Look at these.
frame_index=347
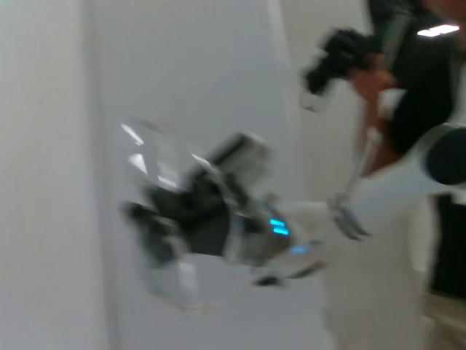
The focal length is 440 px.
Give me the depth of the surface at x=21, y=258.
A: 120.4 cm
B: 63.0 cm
B
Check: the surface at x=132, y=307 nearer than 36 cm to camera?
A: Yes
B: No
B
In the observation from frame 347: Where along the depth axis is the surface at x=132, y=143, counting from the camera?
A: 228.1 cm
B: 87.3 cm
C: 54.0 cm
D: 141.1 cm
B
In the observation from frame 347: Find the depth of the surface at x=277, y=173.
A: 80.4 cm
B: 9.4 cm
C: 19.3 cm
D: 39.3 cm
A
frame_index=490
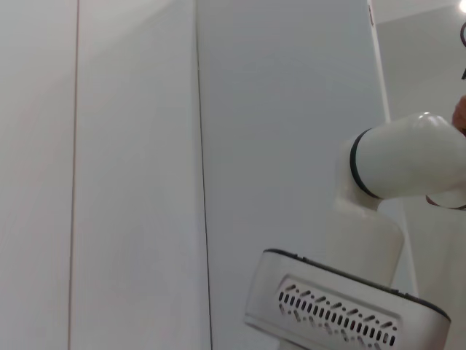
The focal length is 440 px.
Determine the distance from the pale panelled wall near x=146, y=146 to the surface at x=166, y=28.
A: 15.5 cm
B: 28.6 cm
B
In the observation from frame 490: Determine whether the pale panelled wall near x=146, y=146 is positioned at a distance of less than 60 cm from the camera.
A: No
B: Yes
A
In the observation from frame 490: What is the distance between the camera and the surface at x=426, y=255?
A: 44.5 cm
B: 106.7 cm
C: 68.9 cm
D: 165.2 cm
D
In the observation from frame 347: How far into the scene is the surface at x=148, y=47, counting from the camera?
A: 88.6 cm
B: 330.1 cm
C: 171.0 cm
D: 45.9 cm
A
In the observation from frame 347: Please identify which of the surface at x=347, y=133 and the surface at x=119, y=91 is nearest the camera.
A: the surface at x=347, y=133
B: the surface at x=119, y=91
B
